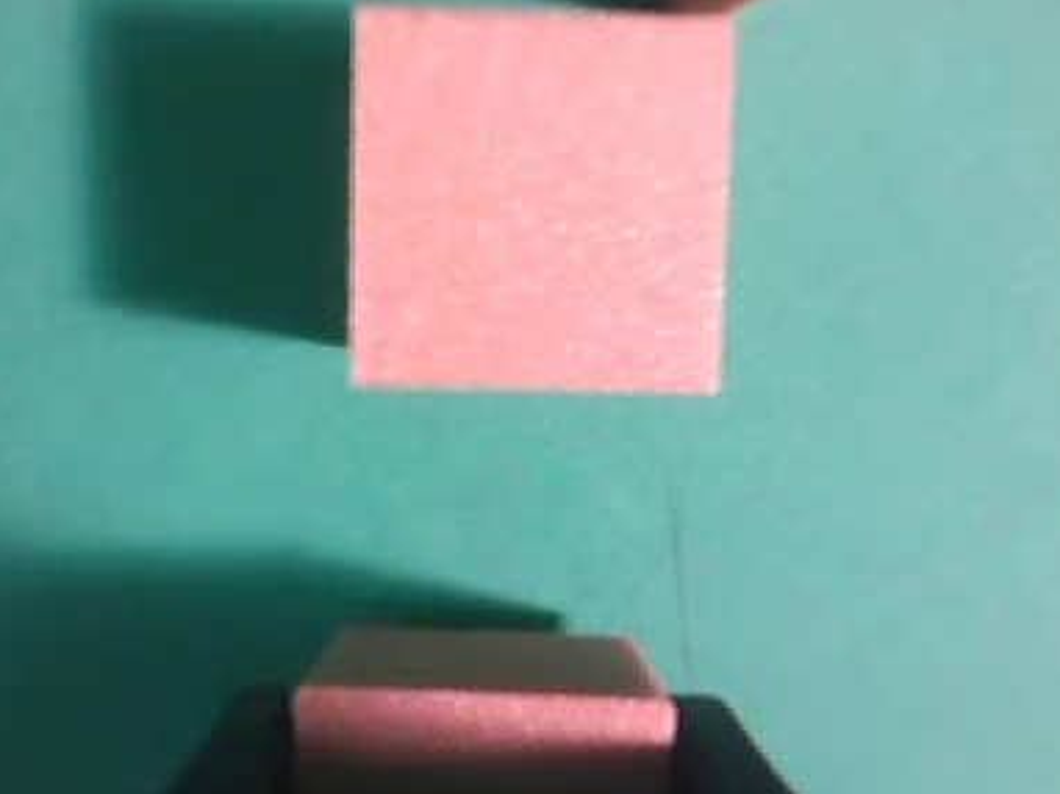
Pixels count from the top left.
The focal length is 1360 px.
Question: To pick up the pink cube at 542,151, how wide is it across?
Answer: 0.029 metres.

